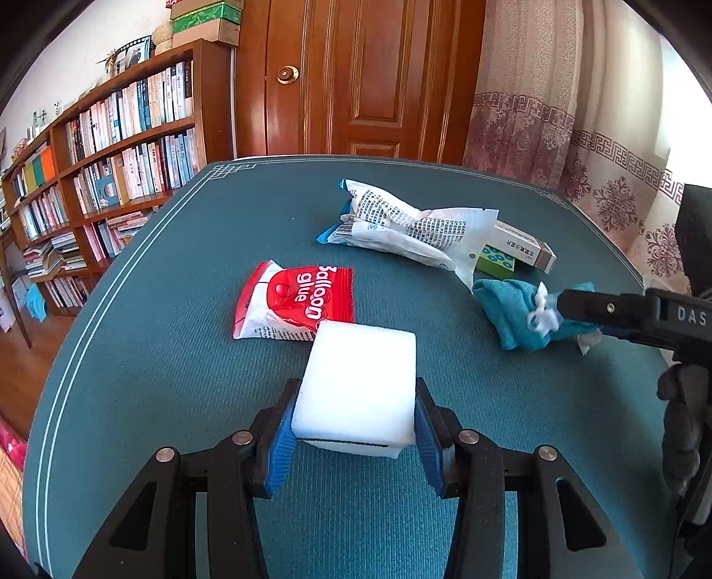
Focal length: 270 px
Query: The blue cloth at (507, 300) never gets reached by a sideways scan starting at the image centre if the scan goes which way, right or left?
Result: left
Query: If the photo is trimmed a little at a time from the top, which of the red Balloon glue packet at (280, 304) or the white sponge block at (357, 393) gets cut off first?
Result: the red Balloon glue packet
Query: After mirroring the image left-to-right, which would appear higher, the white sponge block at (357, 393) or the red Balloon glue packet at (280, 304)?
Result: the red Balloon glue packet
